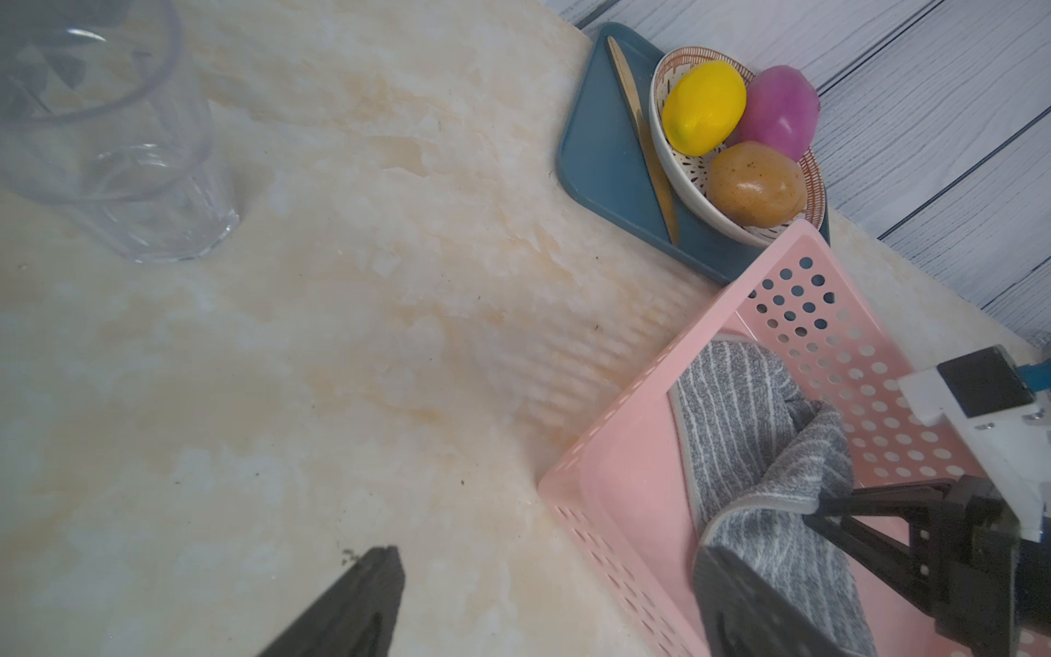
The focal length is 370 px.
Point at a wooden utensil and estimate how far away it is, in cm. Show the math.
Pixel: (644, 130)
Edges: (612, 37), (679, 239)
Apparent span = √((679 - 612)² + (239 - 37)²) = 213 px
Physical span ≈ 20.4 cm
Distance = focal length × physical span / apparent span = 370 × 20.4 / 213 = 35.4 cm
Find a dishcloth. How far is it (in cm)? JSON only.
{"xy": [755, 421], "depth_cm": 28.2}
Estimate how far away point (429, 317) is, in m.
0.221
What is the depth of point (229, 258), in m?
0.190
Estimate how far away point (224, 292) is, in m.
0.185
